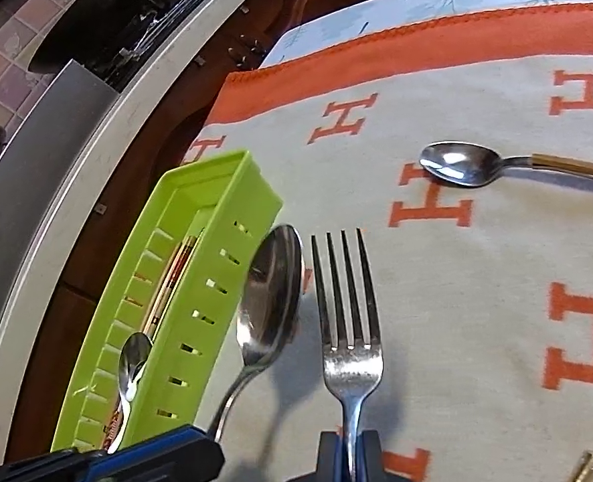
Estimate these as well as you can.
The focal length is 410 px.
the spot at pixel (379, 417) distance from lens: 0.159 meters
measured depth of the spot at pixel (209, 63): 0.524 meters
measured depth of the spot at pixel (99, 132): 0.430 meters
